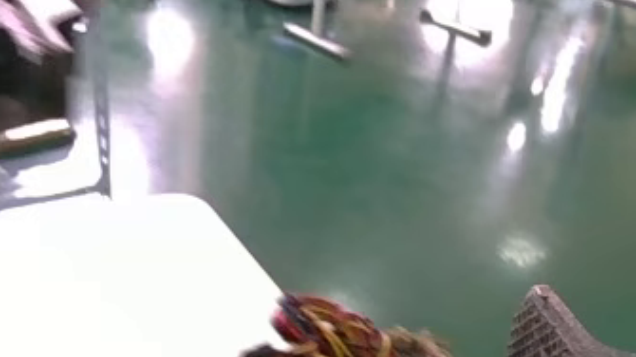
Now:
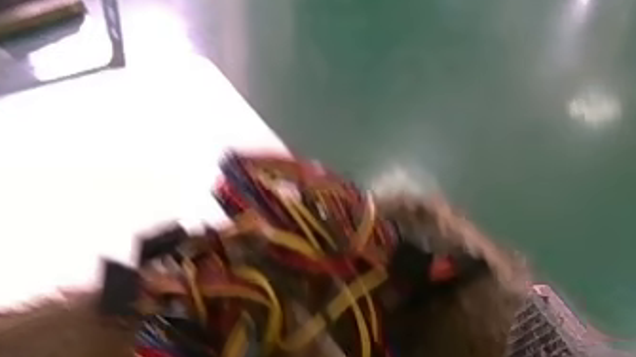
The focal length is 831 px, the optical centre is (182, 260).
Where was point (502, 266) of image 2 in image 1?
out of view
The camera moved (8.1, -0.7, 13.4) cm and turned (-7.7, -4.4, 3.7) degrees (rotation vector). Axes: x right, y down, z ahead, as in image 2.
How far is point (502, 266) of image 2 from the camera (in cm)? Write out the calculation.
Same point in image 1: out of view, so can't triangulate
Depth: about 38.2 cm
